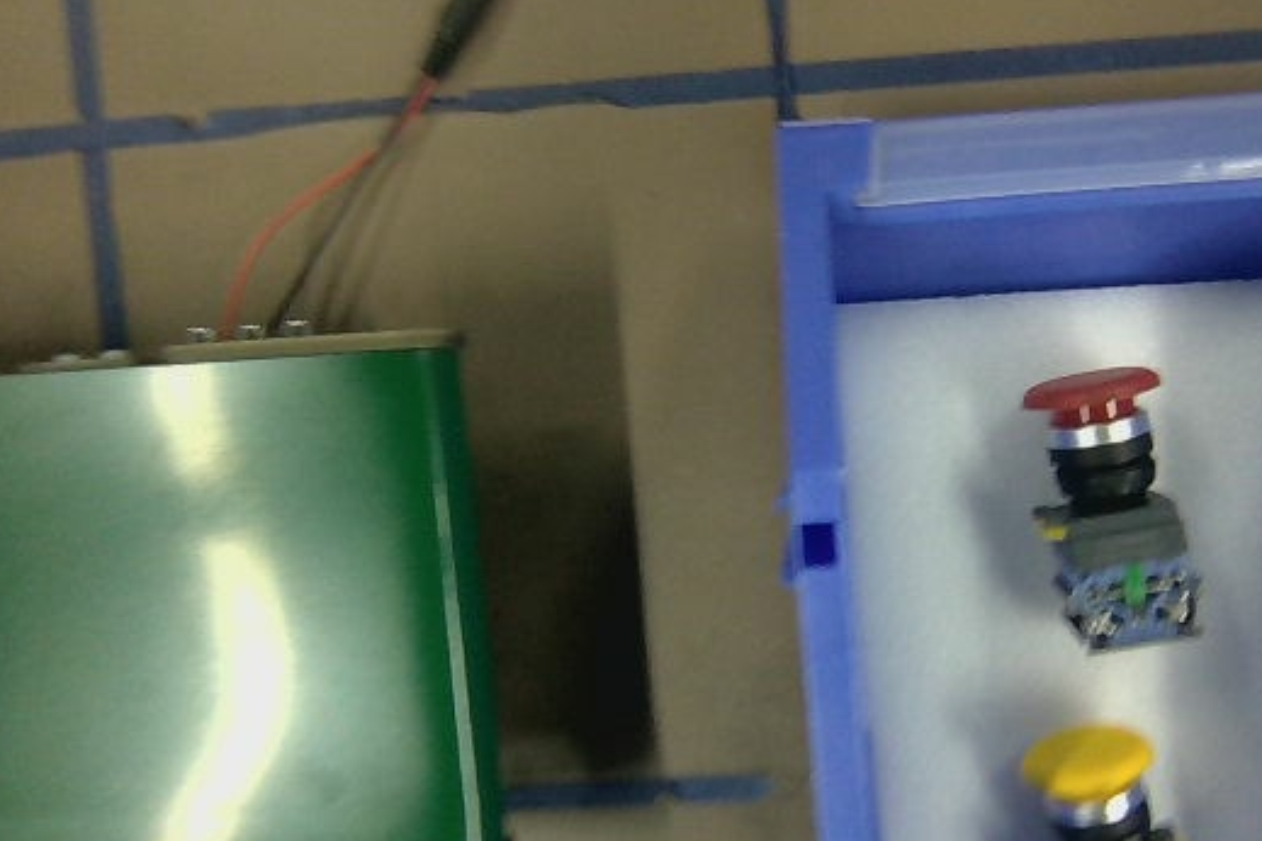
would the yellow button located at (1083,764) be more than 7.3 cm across No.
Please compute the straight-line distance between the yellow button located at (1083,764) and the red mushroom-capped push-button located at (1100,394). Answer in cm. Around 10.8 cm.
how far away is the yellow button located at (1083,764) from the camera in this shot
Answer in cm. Around 33.0 cm.
